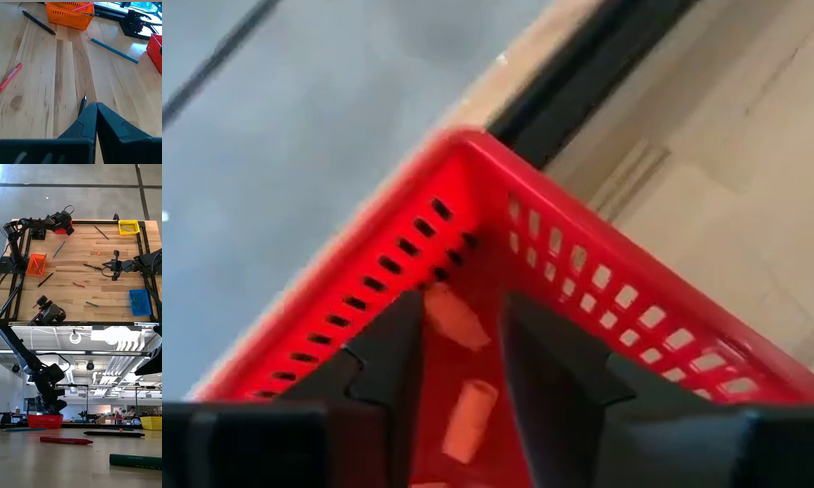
Relative to my gripper, is the red bin at x=569, y=242 on the left or the right? Right.
Tell me the along-axis distance from the gripper's tips to the red bin at x=569, y=242. 0.2 inches.
What's the vertical misalignment between the gripper heading and the red bin at x=569, y=242, seen in the wrist cam? Up: 0.6 inches.
